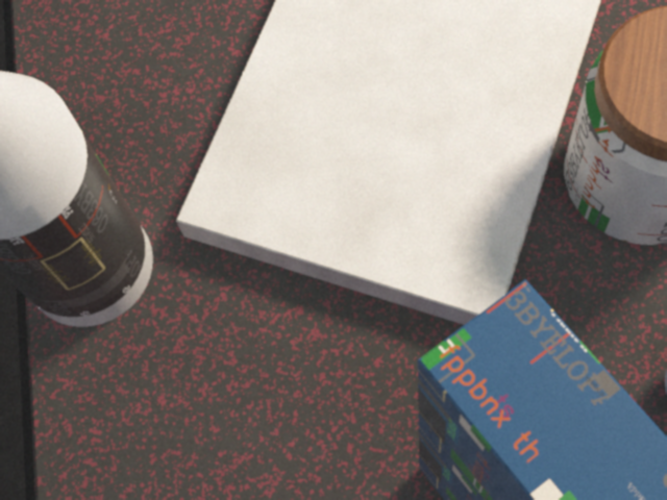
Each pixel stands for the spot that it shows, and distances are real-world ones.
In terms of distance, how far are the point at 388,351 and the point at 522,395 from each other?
0.642ft

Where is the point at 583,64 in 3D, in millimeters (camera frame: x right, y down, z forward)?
(134, -100, 551)

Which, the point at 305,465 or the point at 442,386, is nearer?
the point at 442,386

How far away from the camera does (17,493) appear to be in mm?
1352

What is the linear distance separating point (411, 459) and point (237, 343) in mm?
102

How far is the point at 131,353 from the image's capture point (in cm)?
50.9

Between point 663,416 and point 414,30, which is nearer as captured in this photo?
point 663,416

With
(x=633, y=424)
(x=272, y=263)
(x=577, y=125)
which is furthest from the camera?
(x=272, y=263)

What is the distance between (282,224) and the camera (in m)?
0.506

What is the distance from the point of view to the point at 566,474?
296 millimetres

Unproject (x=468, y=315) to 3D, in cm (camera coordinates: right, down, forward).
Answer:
(6.4, 3.1, 48.5)

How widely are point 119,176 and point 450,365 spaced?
0.950 feet

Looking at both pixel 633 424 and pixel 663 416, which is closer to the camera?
pixel 633 424

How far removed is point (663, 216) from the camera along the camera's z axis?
0.472 m

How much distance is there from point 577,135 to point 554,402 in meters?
0.205

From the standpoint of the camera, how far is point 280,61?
0.542 meters

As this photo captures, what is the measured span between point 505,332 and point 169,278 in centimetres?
25.0

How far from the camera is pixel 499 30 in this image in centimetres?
53.9

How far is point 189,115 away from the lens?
559 millimetres

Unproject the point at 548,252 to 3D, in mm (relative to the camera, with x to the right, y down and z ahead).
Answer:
(107, 1, 512)

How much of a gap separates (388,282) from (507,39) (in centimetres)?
14.8

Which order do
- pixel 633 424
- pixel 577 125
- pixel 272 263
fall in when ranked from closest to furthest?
pixel 633 424 → pixel 577 125 → pixel 272 263

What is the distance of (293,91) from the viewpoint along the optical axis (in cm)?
53.5
